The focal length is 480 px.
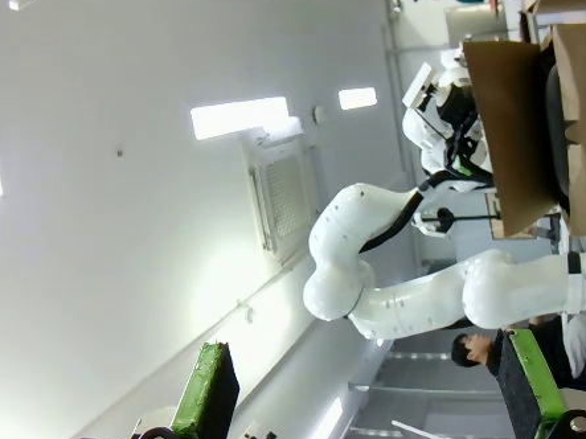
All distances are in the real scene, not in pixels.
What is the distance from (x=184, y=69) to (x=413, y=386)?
11.028 ft

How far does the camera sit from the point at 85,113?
1.941 meters

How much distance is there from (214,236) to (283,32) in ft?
5.806

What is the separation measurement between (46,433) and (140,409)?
54.5 centimetres

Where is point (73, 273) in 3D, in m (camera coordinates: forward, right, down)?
(1.888, -0.931, 0.222)

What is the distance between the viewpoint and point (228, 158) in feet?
9.424

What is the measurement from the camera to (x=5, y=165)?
160.9cm

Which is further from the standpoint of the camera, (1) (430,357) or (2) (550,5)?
(1) (430,357)

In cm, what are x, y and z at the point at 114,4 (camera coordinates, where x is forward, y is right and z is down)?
(204.9, -87.2, -102.1)

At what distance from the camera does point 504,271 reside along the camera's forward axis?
80.4cm

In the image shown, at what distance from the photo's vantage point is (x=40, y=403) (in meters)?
1.677

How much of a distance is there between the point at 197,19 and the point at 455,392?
360.2cm

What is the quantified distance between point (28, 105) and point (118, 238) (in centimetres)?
73.3

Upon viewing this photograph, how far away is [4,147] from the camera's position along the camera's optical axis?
1601mm

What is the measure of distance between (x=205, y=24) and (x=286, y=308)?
6.369 ft

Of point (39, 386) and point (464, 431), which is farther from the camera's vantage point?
point (464, 431)

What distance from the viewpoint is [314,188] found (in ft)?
12.632

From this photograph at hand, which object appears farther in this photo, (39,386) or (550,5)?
(39,386)

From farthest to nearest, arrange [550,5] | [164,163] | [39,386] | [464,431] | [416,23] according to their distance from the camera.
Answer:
1. [416,23]
2. [464,431]
3. [164,163]
4. [39,386]
5. [550,5]

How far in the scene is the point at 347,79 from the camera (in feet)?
15.343

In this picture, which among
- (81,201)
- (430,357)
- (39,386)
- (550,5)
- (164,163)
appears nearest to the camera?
(550,5)

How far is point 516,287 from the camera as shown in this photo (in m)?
0.785

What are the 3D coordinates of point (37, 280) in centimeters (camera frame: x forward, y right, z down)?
(172.8, -102.0, 23.9)
